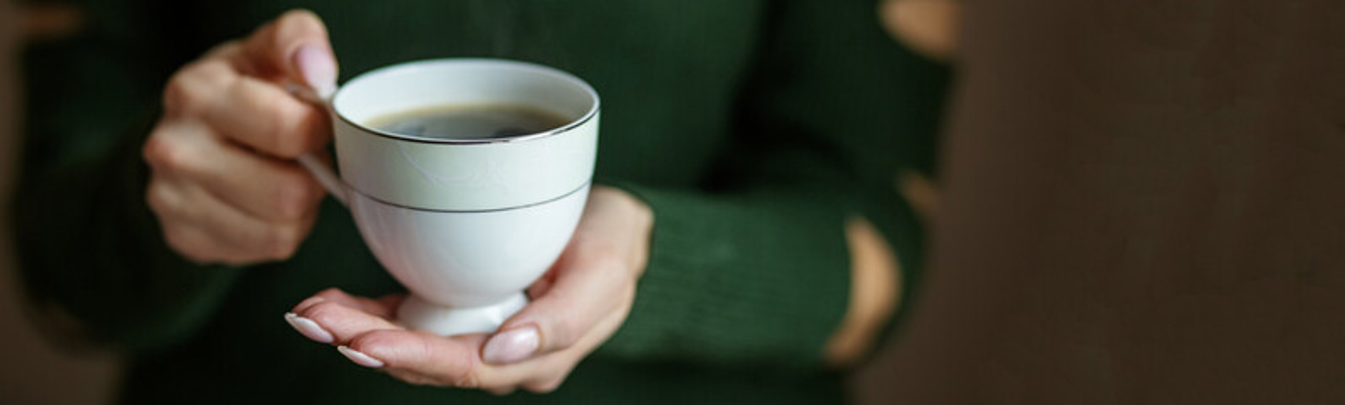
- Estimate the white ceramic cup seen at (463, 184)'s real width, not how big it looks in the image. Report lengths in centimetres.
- 8.6 cm.
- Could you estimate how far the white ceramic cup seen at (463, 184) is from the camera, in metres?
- 0.393 m.
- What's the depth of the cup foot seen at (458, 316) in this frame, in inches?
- 17.5 in.
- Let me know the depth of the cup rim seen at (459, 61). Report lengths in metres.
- 0.457 m.
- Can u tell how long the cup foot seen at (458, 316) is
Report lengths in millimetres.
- 42 mm.
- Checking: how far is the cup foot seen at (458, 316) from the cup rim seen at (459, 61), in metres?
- 0.084 m.
